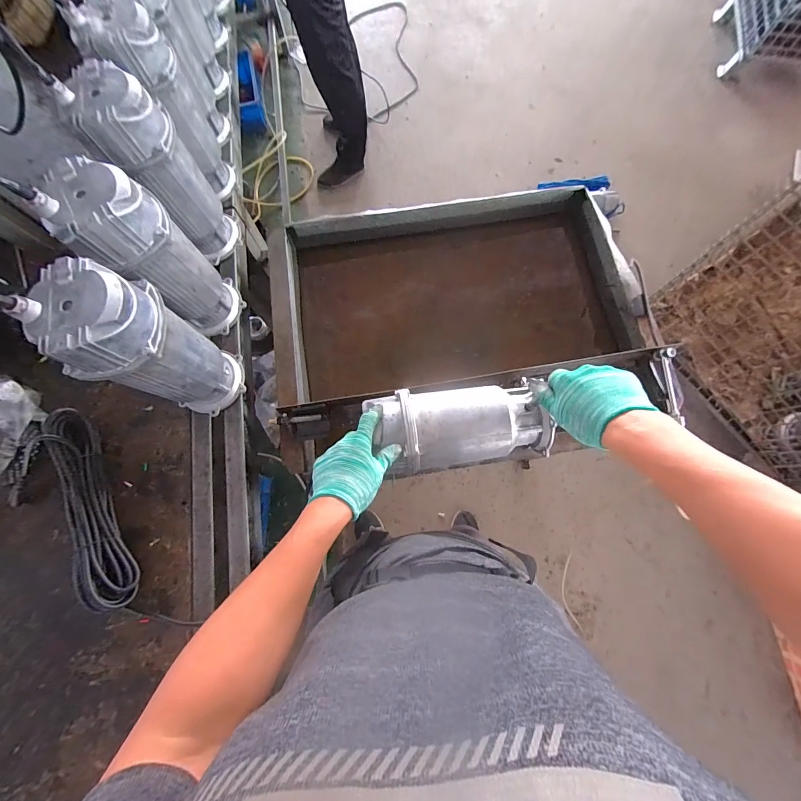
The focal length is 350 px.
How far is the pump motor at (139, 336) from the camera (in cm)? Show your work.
Endpoints: (46, 266), (218, 414)
Actual span ≈ 35.2 cm
Span in pixels = sqrt((218 - 46)^2 + (414 - 266)^2) = 227 px
Depth = focal length * actual span / span in pixels = 350 * 35.2 / 227 = 54.3 cm
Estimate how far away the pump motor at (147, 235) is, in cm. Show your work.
Endpoints: (46, 173), (238, 317)
Actual span ≈ 39.6 cm
Span in pixels = sqrt((238 - 46)^2 + (317 - 173)^2) = 240 px
Depth = focal length * actual span / span in pixels = 350 * 39.6 / 240 = 57.8 cm
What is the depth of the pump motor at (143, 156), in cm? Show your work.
Endpoints: (73, 71), (235, 243)
Actual span ≈ 42.1 cm
Span in pixels = sqrt((235 - 73)^2 + (243 - 71)^2) = 236 px
Depth = focal length * actual span / span in pixels = 350 * 42.1 / 236 = 62.4 cm
